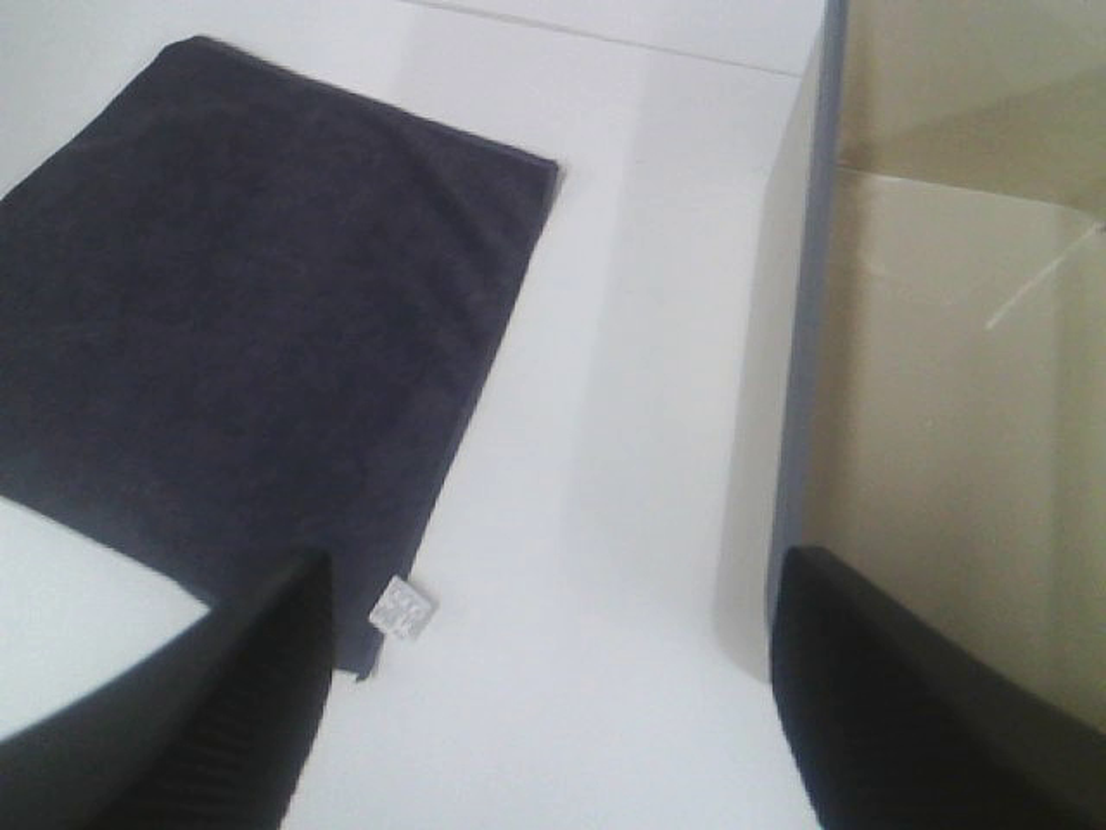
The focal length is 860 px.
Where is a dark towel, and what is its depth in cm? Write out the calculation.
Position in the image: (263, 268)
Edges: (136, 557), (324, 86)
Apparent size = sqrt((324 - 136)^2 + (557 - 86)^2) = 507 px
True size ≈ 31.2 cm
Distance = focal length * true size / apparent size = 860 * 31.2 / 507 = 52.9 cm
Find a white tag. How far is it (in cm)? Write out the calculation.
Position in the image: (401, 612)
Edges: (380, 599), (425, 626)
Apparent size = sqrt((425 - 380)^2 + (626 - 599)^2) = 52 px
True size ≈ 2.9 cm
Distance = focal length * true size / apparent size = 860 * 2.9 / 52 = 48.0 cm
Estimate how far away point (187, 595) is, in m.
0.480
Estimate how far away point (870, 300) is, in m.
0.530
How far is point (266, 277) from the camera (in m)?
0.531
